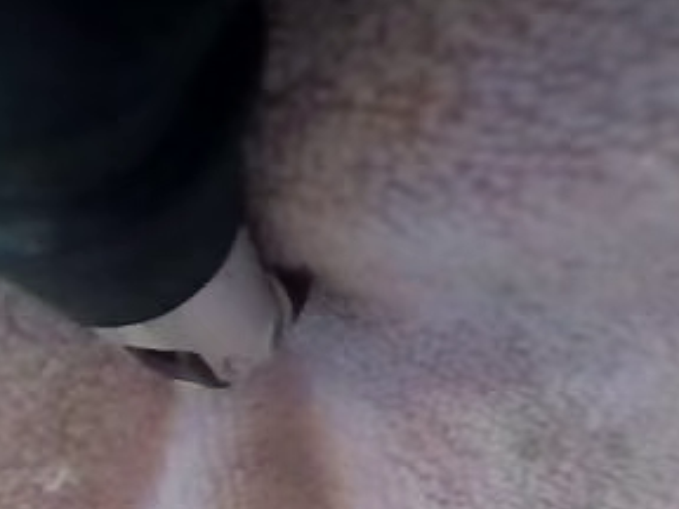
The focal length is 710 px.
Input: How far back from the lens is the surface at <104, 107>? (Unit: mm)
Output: 60 mm
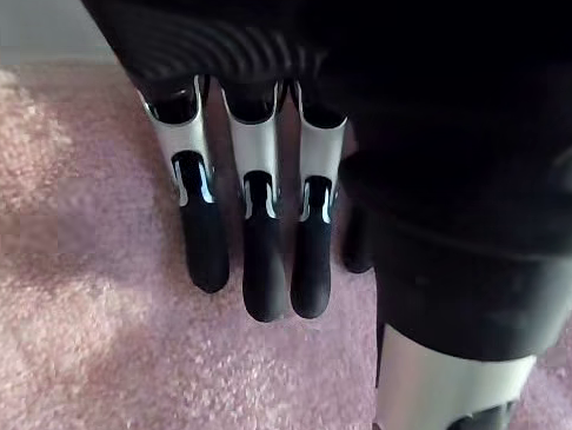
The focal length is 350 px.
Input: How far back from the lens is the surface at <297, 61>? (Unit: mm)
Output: 67 mm
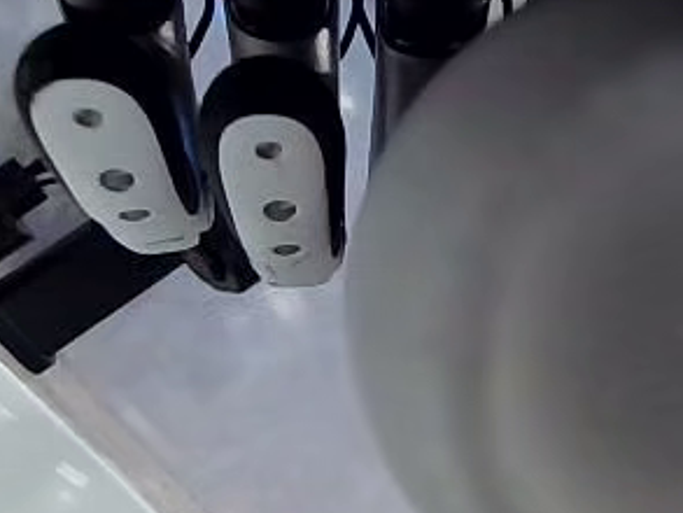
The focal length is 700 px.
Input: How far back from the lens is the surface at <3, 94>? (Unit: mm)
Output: 379 mm
